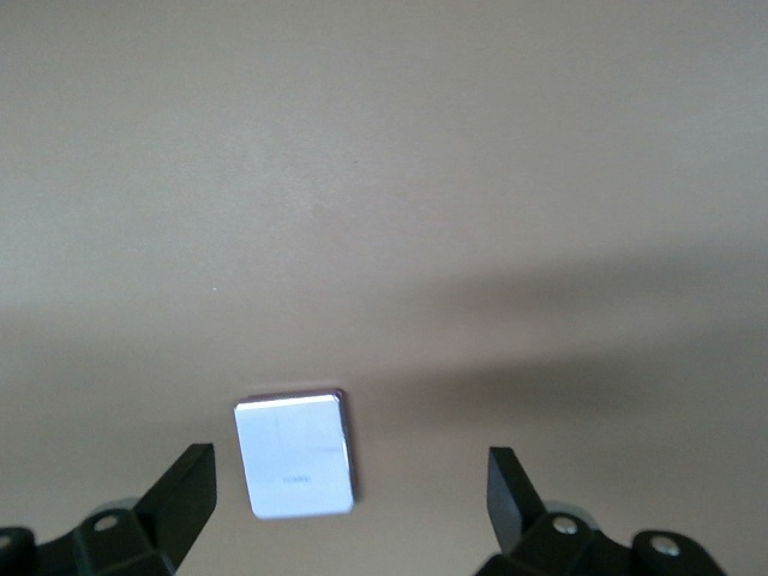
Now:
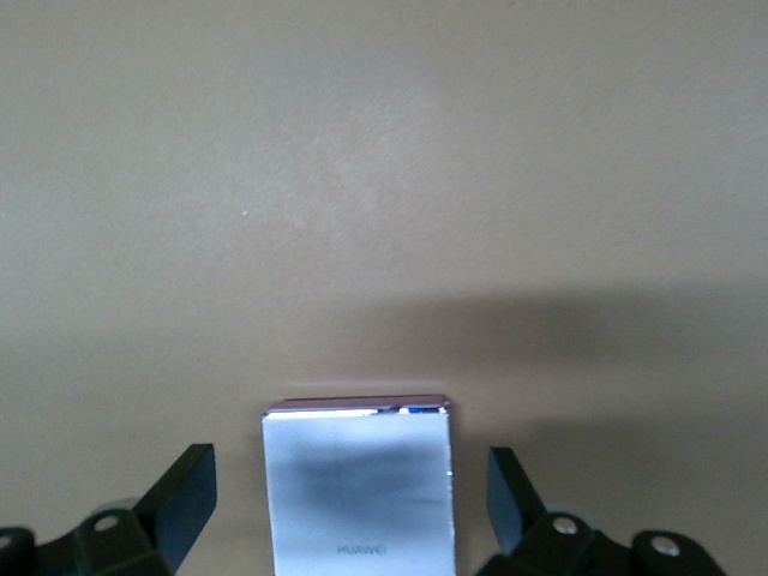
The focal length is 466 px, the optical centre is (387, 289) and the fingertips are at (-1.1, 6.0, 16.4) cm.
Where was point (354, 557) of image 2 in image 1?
[293, 485]
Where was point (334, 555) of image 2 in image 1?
[282, 487]
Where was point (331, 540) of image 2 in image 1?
[280, 479]
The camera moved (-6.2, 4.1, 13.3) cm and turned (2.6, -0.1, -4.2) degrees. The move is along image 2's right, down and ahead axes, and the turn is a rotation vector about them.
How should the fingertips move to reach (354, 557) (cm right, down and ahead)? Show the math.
Match in image 1: (293, 485)
Lens distortion: small
Corrected for the turn = (293, 485) rotated by (-2.6, 0.1, 4.2) degrees = (277, 503)
Parallax in x = 277 − 354 = -77 px
Pixels from centre = 277 − 387 = -110 px
Depth = (focal length × move right − pixels from centre × move ahead) ÷ parallax = (466 × (-6.2) − (-110) × 13.3) ÷ (-77) = (-2889.2 − (-1463)) ÷ (-77) = -1426.2 ÷ (-77) = 18.5 cm
Right of the camera = (x − centre x) × depth ÷ focal length = (354 − 387) × 18.5 ÷ 466 = -1.3 cm
Down from the camera = (y − centre y) × depth ÷ focal length = (557 − 289) × 18.5 ÷ 466 = 10.6 cm
Offset = (right, down, depth) − fingertips = (-1.3, 10.6, 18.5) − (-1.1, 6.0, 16.4) = (-0.2, 4.6, 2.1) cm
Is that point where the fingertips would close? no
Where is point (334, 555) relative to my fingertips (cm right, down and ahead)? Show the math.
Match in image 1: (282, 487)
Lens distortion: small
Corrected for the turn = (282, 487) rotated by (-2.6, 0.1, 4.2) degrees = (265, 504)
Parallax in x = 265 − 334 = -69 px
Pixels from centre = 265 − 387 = -122 px
Depth = (focal length × move right − pixels from centre × move ahead) ÷ parallax = (466 × (-6.2) − (-122) × 13.3) ÷ (-69) = (-2889.2 − (-1622.6)) ÷ (-69) = -1266.6 ÷ (-69) = 18.4 cm
Right of the camera = (x − centre x) × depth ÷ focal length = (334 − 387) × 18.4 ÷ 466 = -2.1 cm
Down from the camera = (y − centre y) × depth ÷ focal length = (555 − 289) × 18.4 ÷ 466 = 10.5 cm
Offset = (right, down, depth) − fingertips = (-2.1, 10.5, 18.4) − (-1.1, 6.0, 16.4) = (-1.0, 4.5, 2.0) cm
Is that point where the fingertips would close? no
